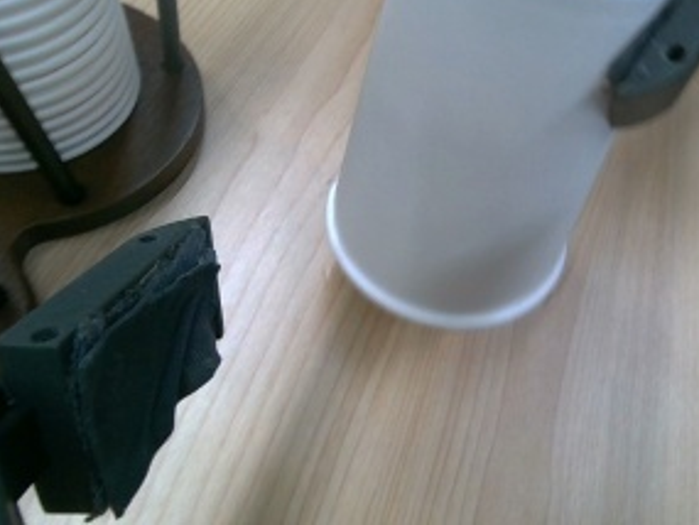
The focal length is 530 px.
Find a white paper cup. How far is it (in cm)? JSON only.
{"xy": [513, 15], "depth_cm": 9.2}
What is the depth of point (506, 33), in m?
0.095
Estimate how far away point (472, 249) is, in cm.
13.5
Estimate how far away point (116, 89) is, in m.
0.174
